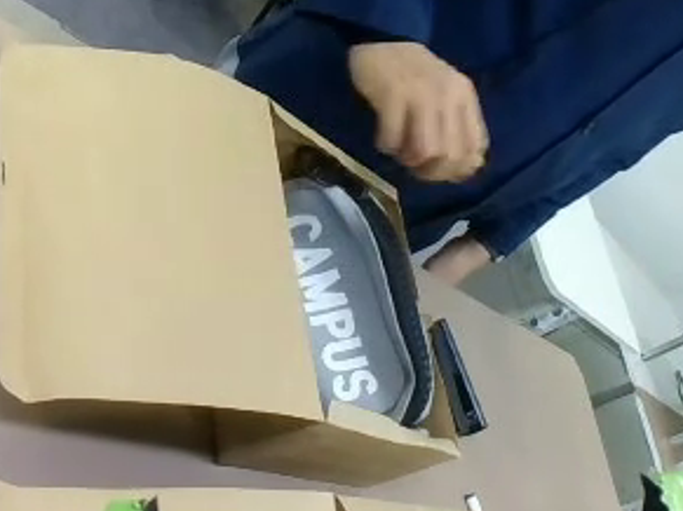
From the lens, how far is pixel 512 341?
1.058 meters

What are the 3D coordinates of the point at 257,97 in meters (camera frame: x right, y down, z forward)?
(-0.057, -0.106, 0.564)

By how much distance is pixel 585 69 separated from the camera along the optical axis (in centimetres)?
77.2

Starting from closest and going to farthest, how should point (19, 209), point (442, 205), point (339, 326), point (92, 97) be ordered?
point (19, 209), point (92, 97), point (339, 326), point (442, 205)

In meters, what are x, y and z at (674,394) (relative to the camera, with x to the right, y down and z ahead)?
(0.953, 0.400, 2.290)

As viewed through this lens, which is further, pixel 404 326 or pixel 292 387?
pixel 404 326

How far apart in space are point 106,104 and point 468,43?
41.7 cm

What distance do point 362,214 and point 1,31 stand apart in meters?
0.294

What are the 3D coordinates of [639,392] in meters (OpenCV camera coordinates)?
(0.752, 0.347, 2.045)

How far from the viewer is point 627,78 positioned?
2.556 ft

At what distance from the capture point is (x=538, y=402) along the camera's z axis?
105.7 centimetres

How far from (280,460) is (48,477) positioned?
7.12 inches

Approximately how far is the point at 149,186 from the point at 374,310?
0.211 m

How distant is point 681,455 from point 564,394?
1.092m

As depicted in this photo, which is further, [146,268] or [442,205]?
[442,205]

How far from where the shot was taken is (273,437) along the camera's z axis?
0.509 m

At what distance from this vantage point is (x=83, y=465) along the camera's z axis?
1.406ft

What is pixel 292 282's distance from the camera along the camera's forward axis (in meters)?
0.517

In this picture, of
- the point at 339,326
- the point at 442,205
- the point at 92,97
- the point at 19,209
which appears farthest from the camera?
the point at 442,205

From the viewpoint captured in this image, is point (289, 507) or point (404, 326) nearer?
point (289, 507)

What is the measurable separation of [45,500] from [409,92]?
414mm

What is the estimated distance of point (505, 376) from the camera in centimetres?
99.2

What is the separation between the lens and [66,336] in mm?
397
